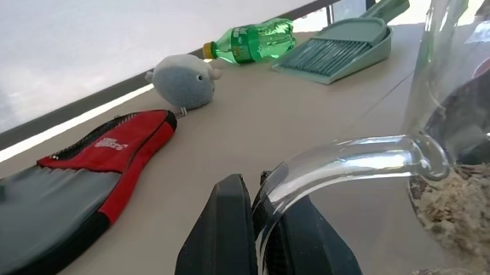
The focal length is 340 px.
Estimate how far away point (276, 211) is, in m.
0.075
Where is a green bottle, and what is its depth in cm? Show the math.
Location: (253, 39)
Endpoints: (211, 53), (293, 34)
Size in the image = sqrt((293 - 211)^2 + (53 - 34)^2) = 84 px
Physical size: about 14.2 cm
Depth = focal length * physical size / size in the image = 340 * 14.2 / 84 = 57.5 cm
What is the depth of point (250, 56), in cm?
56.4
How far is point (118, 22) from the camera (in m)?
0.692
